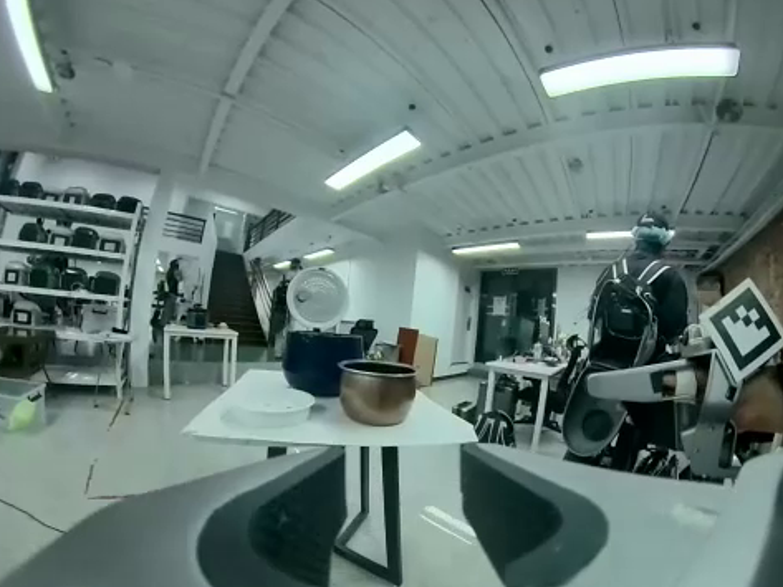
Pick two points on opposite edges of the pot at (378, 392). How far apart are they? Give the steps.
Real size ~ 19.1 cm
Edge pixels: (340, 393), (414, 393)
Apparent size = 414 - 340 = 74 px
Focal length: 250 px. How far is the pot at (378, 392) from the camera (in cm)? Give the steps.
Distance from the camera = focal length * real size / apparent size = 250 * 19.1 / 74 = 64.5 cm
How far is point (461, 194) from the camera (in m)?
3.095
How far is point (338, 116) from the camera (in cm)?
188.8
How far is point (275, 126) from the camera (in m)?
1.965
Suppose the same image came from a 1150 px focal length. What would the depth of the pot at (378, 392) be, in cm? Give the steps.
Distance from the camera = focal length * real size / apparent size = 1150 * 19.1 / 74 = 296.8 cm
